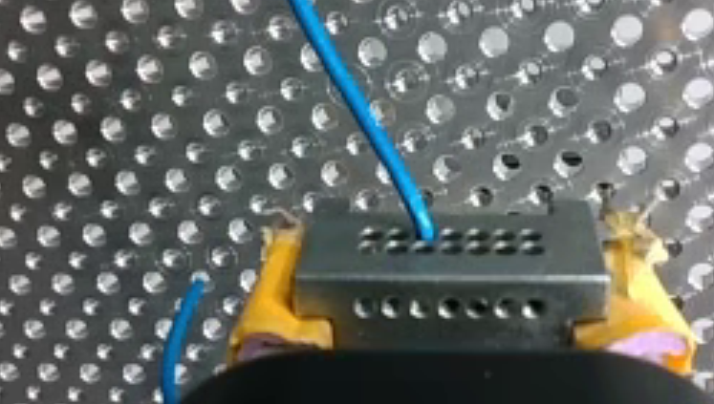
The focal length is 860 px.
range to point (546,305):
13 cm
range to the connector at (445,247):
13 cm
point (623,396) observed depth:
8 cm
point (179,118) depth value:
33 cm
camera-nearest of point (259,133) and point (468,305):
point (468,305)
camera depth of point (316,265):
13 cm
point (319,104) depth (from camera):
31 cm
